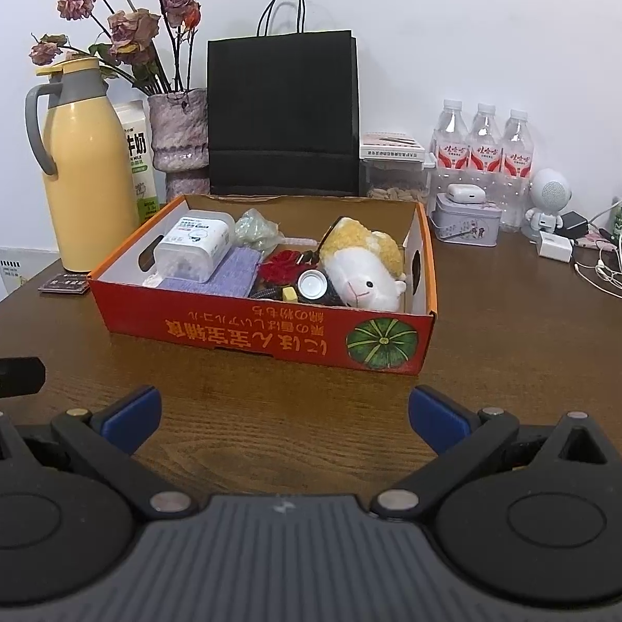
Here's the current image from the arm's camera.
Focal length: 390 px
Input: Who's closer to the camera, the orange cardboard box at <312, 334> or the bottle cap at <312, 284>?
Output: orange cardboard box
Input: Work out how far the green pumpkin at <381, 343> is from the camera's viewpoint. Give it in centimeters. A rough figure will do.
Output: 31
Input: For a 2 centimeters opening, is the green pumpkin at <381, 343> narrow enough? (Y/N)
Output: N
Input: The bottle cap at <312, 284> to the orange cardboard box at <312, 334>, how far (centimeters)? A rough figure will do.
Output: 9
